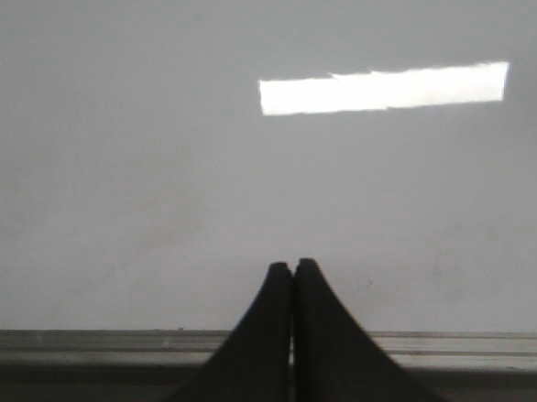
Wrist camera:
To bring the tool in line with the whiteboard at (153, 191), nudge it left.
Depth-wise, along the approach, the whiteboard lies in front of the fingers by 15.8 centimeters.
